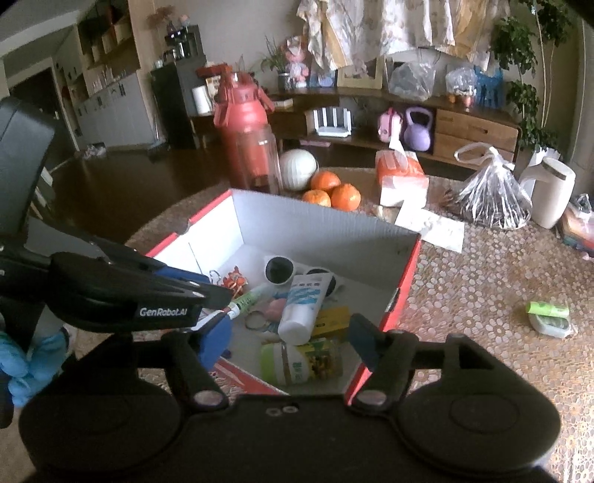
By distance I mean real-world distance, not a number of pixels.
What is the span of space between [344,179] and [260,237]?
0.275 m

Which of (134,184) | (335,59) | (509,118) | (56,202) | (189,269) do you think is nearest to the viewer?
(189,269)

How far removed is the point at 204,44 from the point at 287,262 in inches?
101.65

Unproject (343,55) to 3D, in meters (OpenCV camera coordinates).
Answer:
(0.342, -1.302, 1.460)

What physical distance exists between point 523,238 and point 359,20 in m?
1.678

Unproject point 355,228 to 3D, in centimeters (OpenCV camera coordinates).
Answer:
(7.7, -3.0, 32.4)

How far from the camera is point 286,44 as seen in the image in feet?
5.164

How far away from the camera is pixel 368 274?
0.352 metres

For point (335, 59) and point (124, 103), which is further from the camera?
point (124, 103)

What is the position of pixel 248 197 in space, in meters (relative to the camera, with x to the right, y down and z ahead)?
(-0.061, -0.082, 0.391)

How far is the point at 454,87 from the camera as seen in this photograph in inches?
46.55

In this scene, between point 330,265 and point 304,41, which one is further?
point 304,41

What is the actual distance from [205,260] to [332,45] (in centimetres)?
175.4

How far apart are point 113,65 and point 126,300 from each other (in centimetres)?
391.3

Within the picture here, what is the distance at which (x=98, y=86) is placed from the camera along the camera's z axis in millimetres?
2709

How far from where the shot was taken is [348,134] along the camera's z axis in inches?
67.90

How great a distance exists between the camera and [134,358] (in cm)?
7.4

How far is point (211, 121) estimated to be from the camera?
213.3 cm

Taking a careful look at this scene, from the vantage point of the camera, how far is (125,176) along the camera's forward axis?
7.595 feet

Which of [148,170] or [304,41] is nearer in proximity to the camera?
[304,41]

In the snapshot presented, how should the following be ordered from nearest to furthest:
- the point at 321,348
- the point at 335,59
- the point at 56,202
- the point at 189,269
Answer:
the point at 321,348
the point at 189,269
the point at 335,59
the point at 56,202

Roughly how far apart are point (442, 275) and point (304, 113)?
164.8cm

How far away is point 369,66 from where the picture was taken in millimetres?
1478
